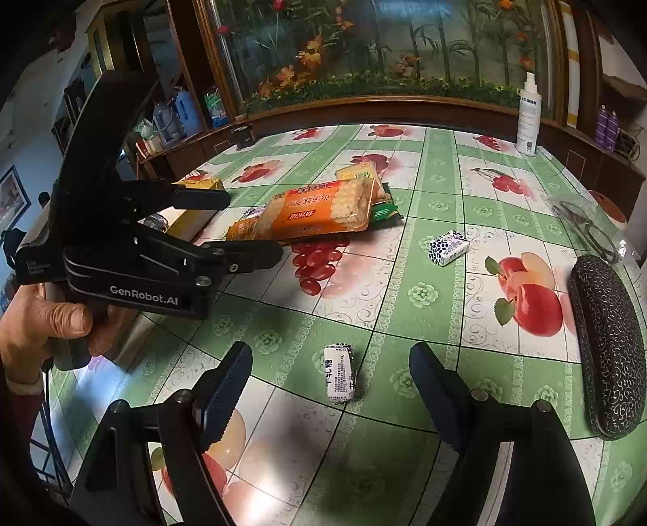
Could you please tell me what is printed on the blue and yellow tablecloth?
The tablecloth is actually green and white, and it is printed with fruit and flowers.
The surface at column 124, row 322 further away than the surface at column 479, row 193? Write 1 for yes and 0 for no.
0
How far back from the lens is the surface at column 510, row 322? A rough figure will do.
14 cm
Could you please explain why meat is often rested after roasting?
Resting lets the juices settle back through the meat, so less is lost when it is carved.
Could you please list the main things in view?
Grippers, a hand, snack packets, wrapped candies, dark case, white bottle, tablecloth
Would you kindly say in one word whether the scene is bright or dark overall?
Bright
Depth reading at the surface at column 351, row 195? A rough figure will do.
20 cm
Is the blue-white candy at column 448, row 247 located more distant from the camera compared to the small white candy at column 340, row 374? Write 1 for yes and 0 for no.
1
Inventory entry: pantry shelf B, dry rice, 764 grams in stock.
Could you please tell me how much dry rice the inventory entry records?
The entry records 764 grams of dry rice.
